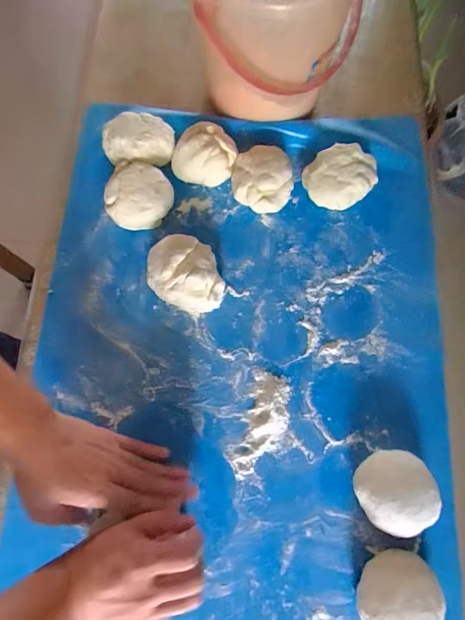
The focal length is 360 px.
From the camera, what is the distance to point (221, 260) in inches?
18.71

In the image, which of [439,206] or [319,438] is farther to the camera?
[439,206]

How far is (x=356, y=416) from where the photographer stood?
0.419 metres

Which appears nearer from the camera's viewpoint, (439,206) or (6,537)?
(6,537)

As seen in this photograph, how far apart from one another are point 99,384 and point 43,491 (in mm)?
132

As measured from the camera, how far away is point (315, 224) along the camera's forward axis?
0.480m

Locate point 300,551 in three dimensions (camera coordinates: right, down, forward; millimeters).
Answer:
(72, 259, 384)

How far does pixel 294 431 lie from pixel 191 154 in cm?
36.5

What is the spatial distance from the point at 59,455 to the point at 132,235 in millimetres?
278

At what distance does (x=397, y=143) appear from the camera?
1.638ft

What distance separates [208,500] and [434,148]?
3.404ft

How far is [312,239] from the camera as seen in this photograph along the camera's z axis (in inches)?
18.67

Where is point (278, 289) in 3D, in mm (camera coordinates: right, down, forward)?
(59, -27, 458)

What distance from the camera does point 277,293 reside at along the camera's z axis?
0.456 meters

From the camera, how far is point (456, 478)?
3.349 ft

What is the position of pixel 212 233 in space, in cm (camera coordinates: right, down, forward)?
(-2.6, -10.4, 48.4)

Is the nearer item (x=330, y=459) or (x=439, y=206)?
(x=330, y=459)

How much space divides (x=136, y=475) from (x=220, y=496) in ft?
0.327

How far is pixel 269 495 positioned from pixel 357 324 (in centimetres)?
22.5

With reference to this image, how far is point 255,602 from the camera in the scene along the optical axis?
1.228ft

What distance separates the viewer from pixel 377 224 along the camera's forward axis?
1.568 feet
